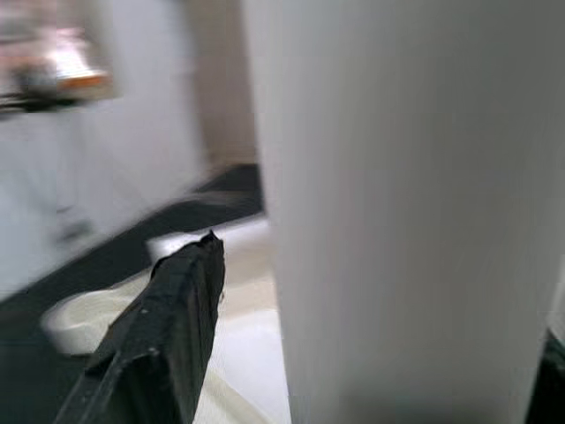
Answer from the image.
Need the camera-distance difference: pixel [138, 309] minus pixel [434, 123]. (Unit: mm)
28
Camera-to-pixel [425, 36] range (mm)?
36
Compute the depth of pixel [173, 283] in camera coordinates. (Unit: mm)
73
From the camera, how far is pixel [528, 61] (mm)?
37
